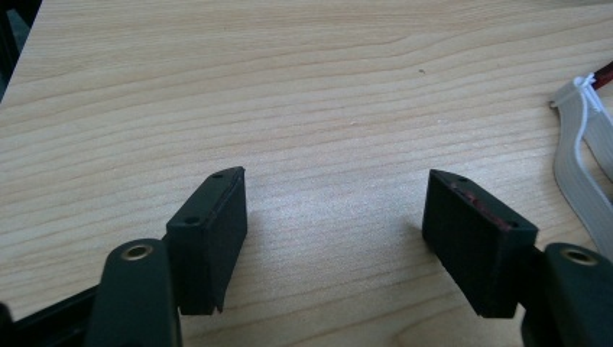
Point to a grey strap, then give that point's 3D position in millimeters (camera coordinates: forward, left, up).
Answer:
(568, 158), at (117, -98, 6)

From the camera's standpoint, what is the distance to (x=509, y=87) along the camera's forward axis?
14.3cm

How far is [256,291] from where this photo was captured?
0.321 feet

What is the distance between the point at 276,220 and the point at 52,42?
0.481 ft

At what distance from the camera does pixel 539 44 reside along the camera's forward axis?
15.8 cm

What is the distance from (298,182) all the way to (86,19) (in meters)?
0.148

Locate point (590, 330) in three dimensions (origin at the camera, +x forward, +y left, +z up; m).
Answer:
(0.045, -0.041, -0.023)

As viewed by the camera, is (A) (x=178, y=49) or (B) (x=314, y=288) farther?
(A) (x=178, y=49)

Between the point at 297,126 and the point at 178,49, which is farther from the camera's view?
the point at 178,49

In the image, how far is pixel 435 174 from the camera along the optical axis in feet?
0.288

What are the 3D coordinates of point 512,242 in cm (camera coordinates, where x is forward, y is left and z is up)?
(6.3, -4.2, -1.4)

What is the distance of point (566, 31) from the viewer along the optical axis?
163 millimetres

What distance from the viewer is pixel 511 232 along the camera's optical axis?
0.062m

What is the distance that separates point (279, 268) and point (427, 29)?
142 mm

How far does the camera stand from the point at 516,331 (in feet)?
0.275

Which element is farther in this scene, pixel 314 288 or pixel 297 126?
pixel 297 126

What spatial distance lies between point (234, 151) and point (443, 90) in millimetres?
96

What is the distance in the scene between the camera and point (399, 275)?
3.96 inches
